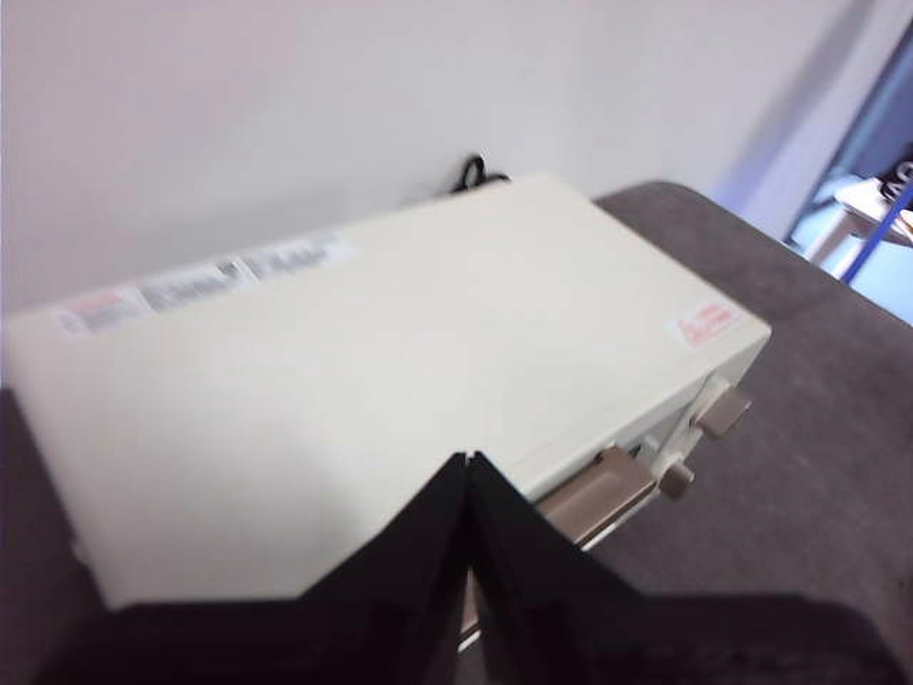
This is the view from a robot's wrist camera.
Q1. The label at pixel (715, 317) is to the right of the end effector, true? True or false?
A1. true

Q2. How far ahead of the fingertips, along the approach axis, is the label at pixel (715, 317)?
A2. Around 10.4 inches to go.

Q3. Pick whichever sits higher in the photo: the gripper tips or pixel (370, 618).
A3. The gripper tips are higher in the photo.

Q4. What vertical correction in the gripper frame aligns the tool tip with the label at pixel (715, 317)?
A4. Move 2.0 inches down.

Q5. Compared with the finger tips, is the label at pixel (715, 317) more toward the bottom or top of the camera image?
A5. The label at pixel (715, 317) is nearer the top of the camera image than the finger tips.

